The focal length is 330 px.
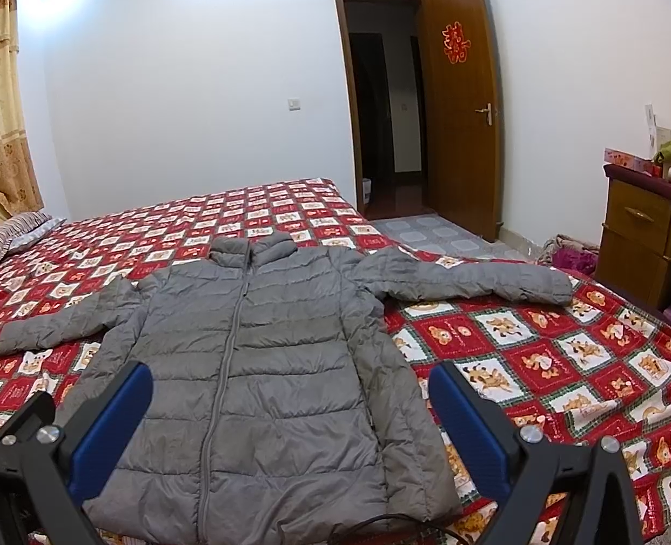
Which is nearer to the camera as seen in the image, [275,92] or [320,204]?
[320,204]

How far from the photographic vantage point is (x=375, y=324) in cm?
43.6

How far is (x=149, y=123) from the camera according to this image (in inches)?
76.47

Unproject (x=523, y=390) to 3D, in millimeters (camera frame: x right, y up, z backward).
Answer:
(224, -134, -326)

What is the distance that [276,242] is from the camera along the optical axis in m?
0.703

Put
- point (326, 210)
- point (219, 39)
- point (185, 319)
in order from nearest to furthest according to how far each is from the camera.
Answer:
point (185, 319), point (326, 210), point (219, 39)

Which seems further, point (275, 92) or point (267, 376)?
point (275, 92)

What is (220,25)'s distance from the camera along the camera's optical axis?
1.769 m

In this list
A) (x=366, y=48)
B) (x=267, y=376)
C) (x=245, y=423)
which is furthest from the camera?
(x=366, y=48)

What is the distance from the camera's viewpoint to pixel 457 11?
1.671 m

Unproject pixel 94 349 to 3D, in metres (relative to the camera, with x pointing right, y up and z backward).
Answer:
(-0.389, -0.129, -0.427)

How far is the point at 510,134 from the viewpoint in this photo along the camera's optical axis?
5.985 feet

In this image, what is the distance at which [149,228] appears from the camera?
1064mm

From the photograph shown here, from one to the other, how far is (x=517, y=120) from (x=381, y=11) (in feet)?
5.780

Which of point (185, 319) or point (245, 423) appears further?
point (185, 319)

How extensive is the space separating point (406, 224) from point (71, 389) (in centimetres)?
258.8

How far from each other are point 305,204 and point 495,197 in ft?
5.208

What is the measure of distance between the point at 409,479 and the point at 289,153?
235.8 centimetres

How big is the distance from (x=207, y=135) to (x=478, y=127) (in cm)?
191.9

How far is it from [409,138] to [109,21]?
3573 mm

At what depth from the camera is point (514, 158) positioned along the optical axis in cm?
186.4

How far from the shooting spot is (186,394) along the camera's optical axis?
1.113 feet

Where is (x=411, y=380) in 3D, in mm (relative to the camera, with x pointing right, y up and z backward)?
(81, -110, -323)
